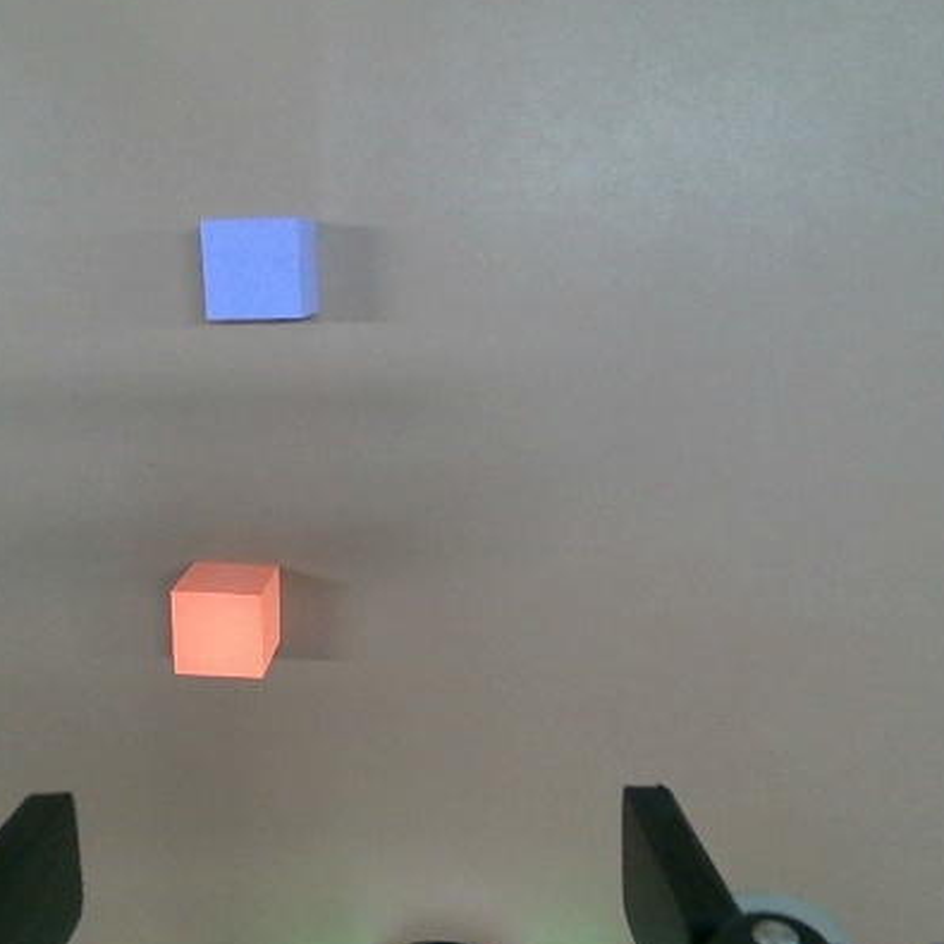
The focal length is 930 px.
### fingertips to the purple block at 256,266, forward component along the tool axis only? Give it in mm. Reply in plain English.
The axial distance from the jaws to the purple block at 256,266 is 413mm.

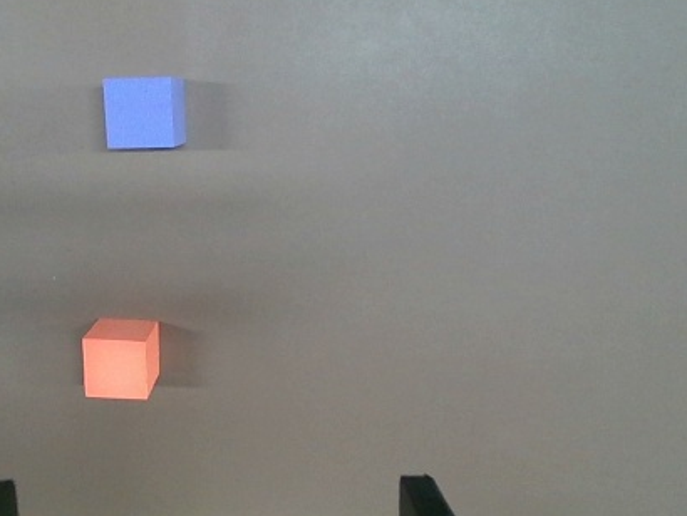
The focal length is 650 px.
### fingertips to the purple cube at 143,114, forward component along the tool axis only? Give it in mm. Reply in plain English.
The axial distance from the jaws to the purple cube at 143,114 is 413mm.

